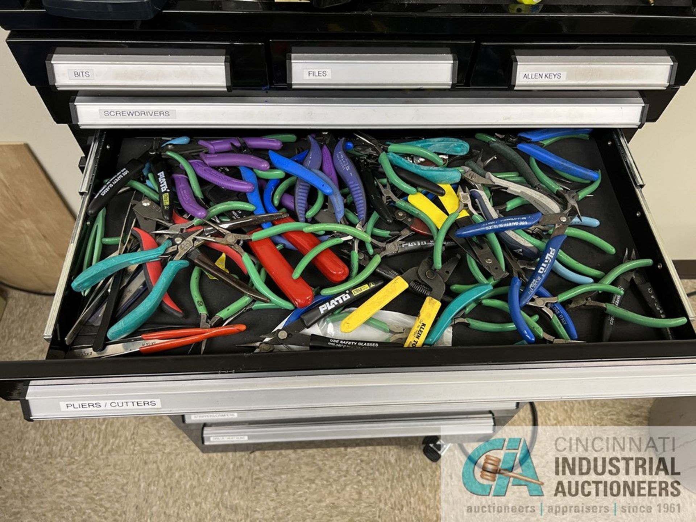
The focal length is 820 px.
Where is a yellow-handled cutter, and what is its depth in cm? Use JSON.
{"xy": [401, 283], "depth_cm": 87.3}
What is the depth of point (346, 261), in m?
0.914
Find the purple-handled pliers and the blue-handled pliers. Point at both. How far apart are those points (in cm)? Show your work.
Purple-handled pliers: pixel (303, 184), depth ≈ 92.7 cm
Blue-handled pliers: pixel (510, 223), depth ≈ 88.1 cm
Gap across the image ≈ 23.1 cm
Depth gap = 92.7 − 88.1 = 4.6 cm
Distance = √(gap across the image² + depth gap²) = √(23.1² + 4.6²) = 23.6 cm
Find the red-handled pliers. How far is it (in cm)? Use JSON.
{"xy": [161, 341], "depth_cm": 83.5}
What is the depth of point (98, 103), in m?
0.895
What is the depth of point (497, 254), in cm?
88.9
